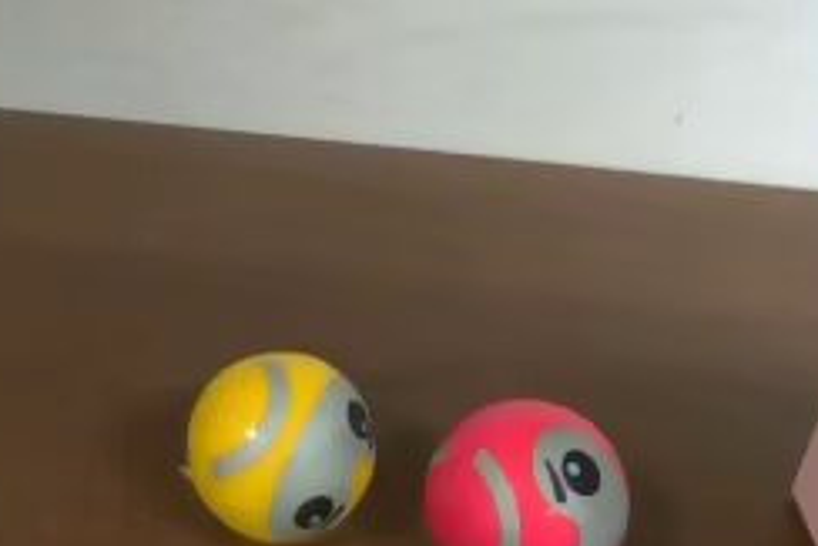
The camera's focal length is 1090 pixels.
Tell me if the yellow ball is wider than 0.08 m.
Nope

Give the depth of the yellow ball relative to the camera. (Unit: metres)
It's about 0.321 m away.

